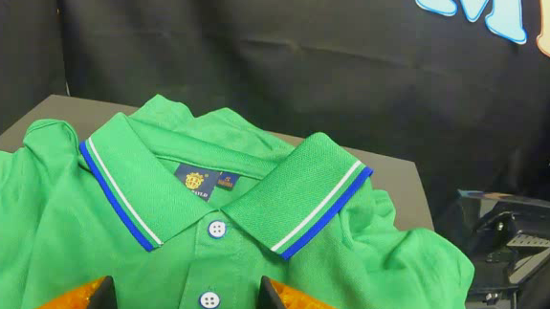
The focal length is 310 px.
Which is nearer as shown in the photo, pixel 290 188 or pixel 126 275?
pixel 126 275

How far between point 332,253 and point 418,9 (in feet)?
2.442

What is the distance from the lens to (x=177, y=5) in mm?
624

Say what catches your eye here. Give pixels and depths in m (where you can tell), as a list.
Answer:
- grey panel (516, 234)
- folded green polo shirt (187, 239): 0.155 m

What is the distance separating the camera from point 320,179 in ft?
0.566

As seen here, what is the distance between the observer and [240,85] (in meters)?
0.784

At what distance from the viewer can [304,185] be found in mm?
171

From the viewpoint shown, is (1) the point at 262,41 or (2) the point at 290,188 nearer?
(2) the point at 290,188

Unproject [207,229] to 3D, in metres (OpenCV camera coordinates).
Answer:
(-0.035, 0.046, 0.160)

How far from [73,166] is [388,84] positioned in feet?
2.483

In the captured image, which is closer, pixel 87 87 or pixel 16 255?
pixel 16 255

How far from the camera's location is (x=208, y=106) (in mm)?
822

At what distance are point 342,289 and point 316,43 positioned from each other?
2.246 ft

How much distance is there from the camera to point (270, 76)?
0.765 meters

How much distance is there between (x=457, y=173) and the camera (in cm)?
89.8

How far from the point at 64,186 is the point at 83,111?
0.443 feet

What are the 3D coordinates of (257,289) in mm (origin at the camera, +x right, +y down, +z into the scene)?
(-5, 76, 141)

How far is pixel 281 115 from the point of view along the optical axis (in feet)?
2.729
